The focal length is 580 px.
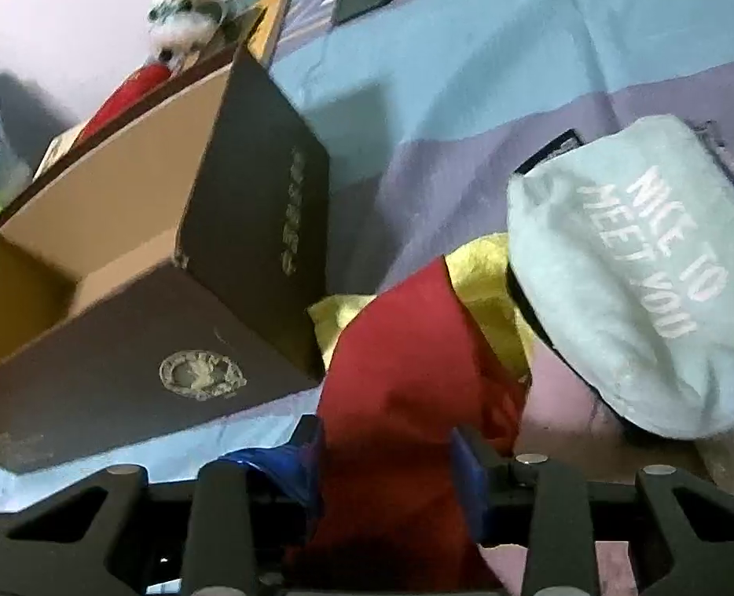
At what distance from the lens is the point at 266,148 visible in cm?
32.9

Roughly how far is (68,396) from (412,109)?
293mm

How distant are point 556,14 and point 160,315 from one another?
334 mm

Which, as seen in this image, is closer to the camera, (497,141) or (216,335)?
(216,335)

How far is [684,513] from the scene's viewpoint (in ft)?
0.24

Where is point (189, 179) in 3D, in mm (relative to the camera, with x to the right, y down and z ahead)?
(-141, -93, 443)

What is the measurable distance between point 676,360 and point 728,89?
0.23 m

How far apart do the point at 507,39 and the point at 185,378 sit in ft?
1.02

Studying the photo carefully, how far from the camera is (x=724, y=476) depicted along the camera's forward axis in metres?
0.13

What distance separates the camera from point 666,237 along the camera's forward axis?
0.14 meters

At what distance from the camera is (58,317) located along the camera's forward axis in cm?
50.2

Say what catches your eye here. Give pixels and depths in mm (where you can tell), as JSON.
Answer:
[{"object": "mint towel", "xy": [669, 279], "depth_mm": 139}, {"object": "red cloth", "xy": [394, 405]}]

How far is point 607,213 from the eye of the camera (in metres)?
0.16

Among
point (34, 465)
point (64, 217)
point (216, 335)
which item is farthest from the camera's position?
point (64, 217)

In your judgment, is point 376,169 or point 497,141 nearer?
point 497,141

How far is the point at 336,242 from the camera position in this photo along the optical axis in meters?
0.36

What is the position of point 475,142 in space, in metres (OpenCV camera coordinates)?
(0.065, -0.094, 0.341)

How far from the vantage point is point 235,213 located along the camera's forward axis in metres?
0.28
